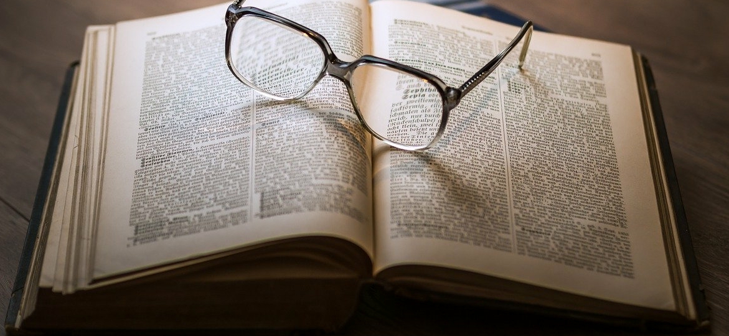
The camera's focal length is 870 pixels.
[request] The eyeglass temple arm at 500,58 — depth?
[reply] Its depth is about 0.501 metres.
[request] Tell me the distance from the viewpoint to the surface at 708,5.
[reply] 0.633 metres or so.
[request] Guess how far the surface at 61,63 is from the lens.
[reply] Depth: 0.587 metres.
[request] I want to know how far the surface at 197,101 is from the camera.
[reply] Estimated at 0.508 metres.
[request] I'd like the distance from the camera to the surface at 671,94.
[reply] About 0.574 metres from the camera.
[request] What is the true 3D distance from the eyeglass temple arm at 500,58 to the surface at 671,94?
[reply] It's about 0.145 metres.
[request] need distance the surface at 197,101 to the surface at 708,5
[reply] Just about 0.379 metres.
